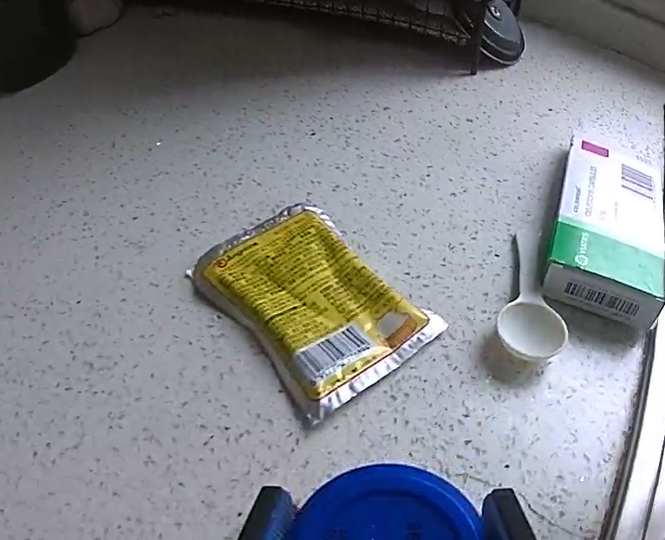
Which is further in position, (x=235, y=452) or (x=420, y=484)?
(x=235, y=452)

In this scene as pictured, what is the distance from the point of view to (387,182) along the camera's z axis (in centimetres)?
28.1

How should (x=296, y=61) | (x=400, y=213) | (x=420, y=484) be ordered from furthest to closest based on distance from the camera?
1. (x=296, y=61)
2. (x=400, y=213)
3. (x=420, y=484)

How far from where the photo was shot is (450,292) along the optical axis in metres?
0.235

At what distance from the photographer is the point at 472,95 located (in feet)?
1.118

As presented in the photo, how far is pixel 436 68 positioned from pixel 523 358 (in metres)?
0.244

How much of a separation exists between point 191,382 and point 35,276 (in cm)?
11.5

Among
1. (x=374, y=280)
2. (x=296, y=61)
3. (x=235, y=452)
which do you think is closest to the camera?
(x=235, y=452)

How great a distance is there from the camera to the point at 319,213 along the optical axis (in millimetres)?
261

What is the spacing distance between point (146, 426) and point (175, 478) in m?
0.026

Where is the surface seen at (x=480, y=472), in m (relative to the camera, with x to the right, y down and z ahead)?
(0.055, 0.075, 0.181)

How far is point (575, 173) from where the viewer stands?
0.253 metres

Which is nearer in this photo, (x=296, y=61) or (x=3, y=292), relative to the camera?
(x=3, y=292)

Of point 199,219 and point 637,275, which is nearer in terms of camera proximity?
point 637,275

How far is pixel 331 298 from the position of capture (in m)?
0.226

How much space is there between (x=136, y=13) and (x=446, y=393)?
0.461 m

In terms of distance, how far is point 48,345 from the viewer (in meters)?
0.222

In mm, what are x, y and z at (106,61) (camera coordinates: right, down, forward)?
(-189, -179, 392)

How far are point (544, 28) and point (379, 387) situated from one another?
0.390 m

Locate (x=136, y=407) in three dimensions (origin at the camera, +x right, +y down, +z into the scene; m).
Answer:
(-0.081, 0.054, 0.202)

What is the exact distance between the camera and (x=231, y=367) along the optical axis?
8.38 inches

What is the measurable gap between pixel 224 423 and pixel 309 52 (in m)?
0.288

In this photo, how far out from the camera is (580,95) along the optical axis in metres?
0.351
